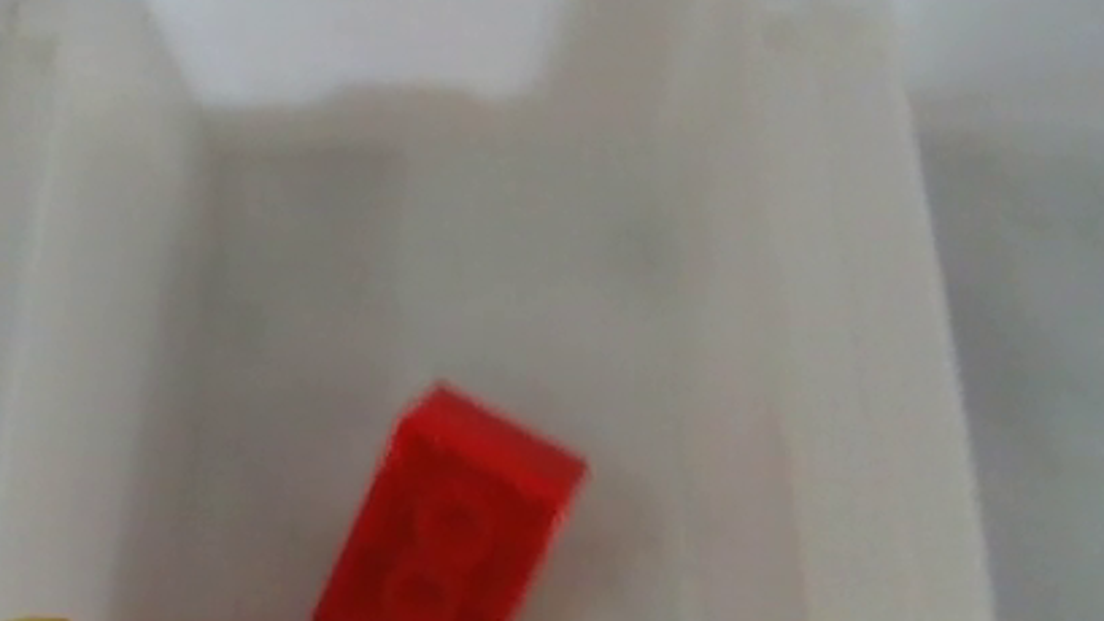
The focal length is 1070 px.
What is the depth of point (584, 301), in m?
0.22
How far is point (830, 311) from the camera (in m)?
0.14
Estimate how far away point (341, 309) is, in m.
0.22
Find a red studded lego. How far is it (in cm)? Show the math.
Pixel: (468, 492)
Edges: (363, 507), (524, 588)
Apparent span = √((524 - 363)² + (588 - 507)²) = 180 px
Real span ≈ 3.1 cm
Distance from the camera = focal length · real span / apparent span = 1070 · 3.1 / 180 = 18.4 cm
